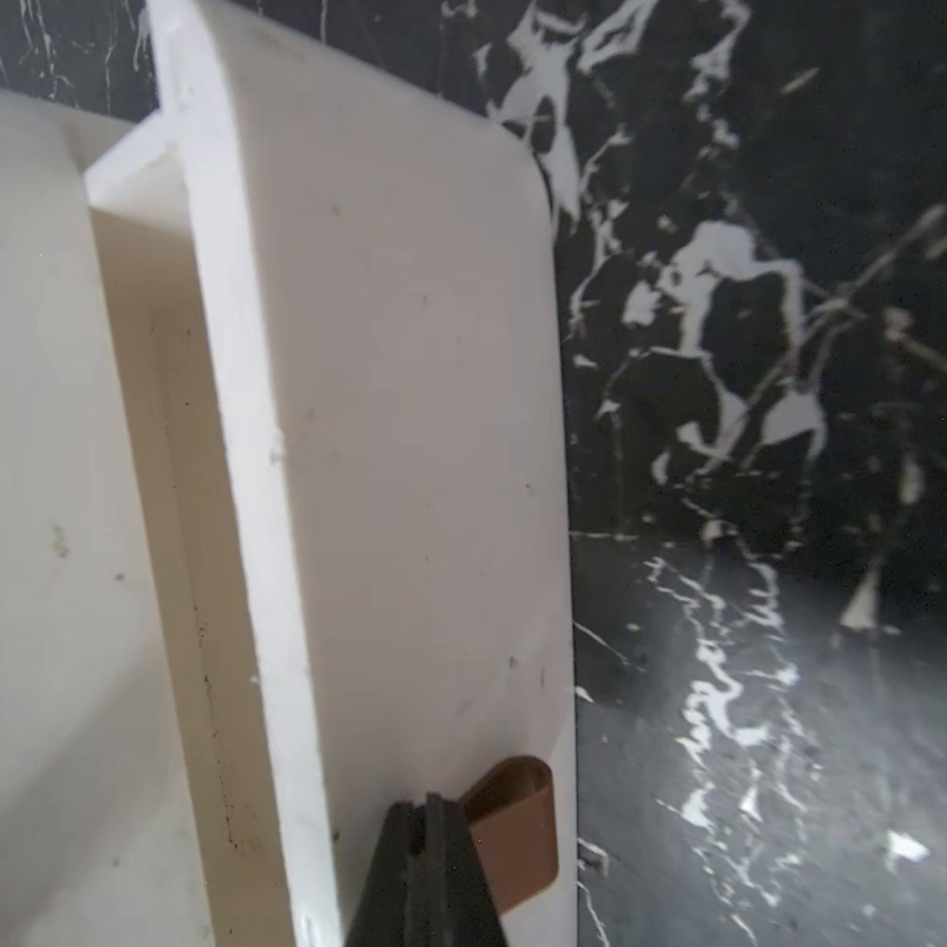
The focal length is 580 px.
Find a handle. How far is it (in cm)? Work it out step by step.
Position in the image: (516, 828)
Opposite edges: (496, 764), (541, 891)
Span in the image = √((541 − 496)² + (891 − 764)²) = 135 px
Real span ≈ 2.6 cm
Distance = focal length × real span / span in the image = 580 × 2.6 / 135 = 11.2 cm
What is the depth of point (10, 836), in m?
0.093
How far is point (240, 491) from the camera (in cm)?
8.2
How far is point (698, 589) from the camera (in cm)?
11.9
